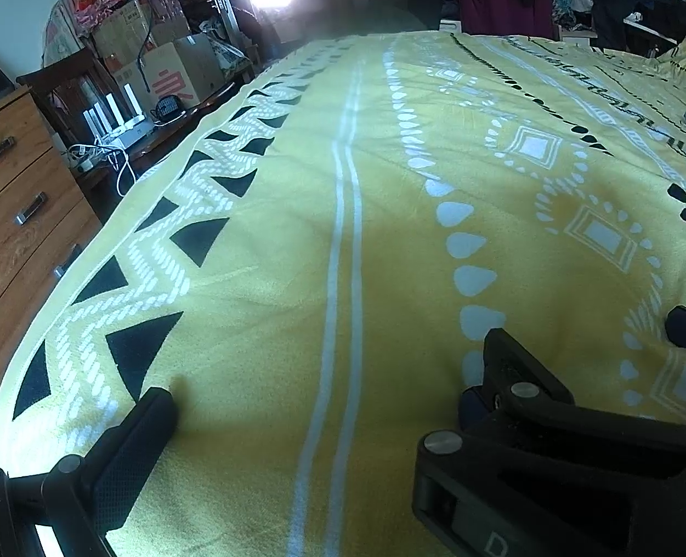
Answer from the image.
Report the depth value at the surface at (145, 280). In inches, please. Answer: 6.6
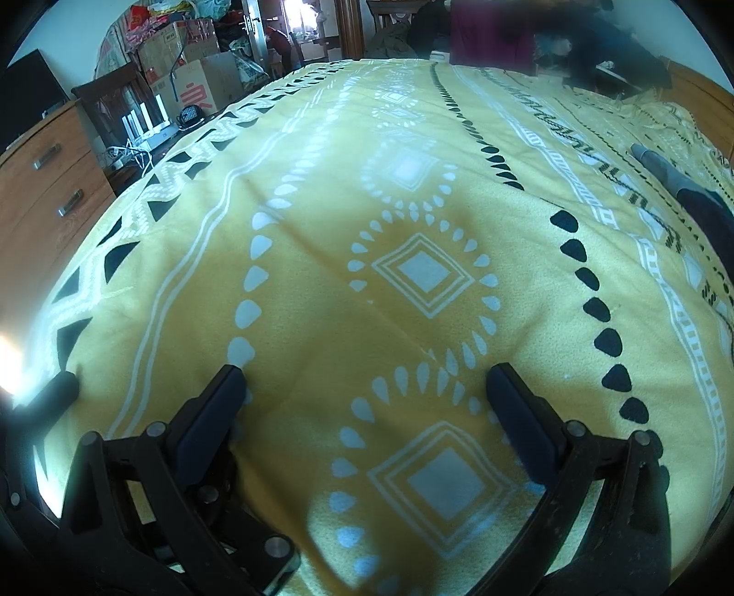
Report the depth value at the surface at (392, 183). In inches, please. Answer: 8.9
